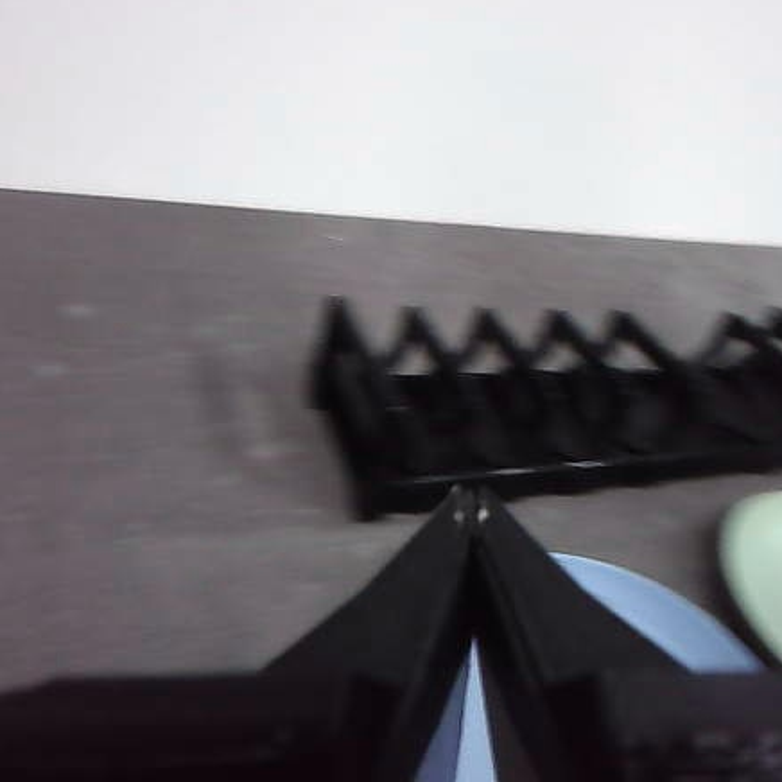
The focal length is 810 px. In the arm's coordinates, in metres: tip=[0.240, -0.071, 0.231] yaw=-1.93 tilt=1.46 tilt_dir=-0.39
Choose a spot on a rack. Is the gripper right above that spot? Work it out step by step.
Rack: pixel (592, 402)
Going straight down, the gripper lands: below the image
Gap right in the image ~ 0.126 m
Gap up in the image ~ 0.364 m
Image right, in the arm's axes = (cos(yaw), sin(yaw)) = (cos(-1.93), sin(-1.93)) = (-0.352, -0.936)
Image up, in the arm's axes = (-sin(yaw), cos(yaw)) = (0.936, -0.352)
Move = gap right * image right + gap up * image up = 0.126 * (-0.352, -0.936) + 0.364 * (0.936, -0.352) = (0.296, -0.246) m
Target = tip + move = (0.240, -0.071) + (0.296, -0.246) = (0.536, -0.317) m
Distance to move = sqrt(0.296**2 + (-0.246)**2) = 0.385 m
Lined up (within 0.02 m)? 0.385 >= 0.02, so no
